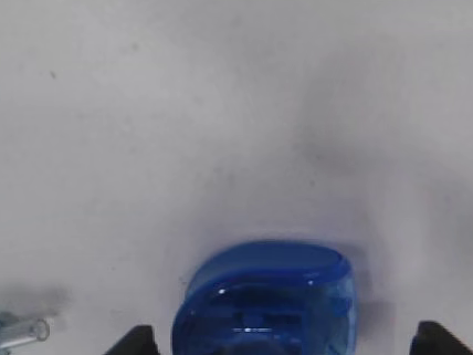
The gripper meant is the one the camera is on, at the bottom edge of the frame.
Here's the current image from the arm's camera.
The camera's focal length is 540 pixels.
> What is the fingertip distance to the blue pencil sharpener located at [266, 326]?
About 0.6 centimetres from the blue pencil sharpener located at [266, 326].
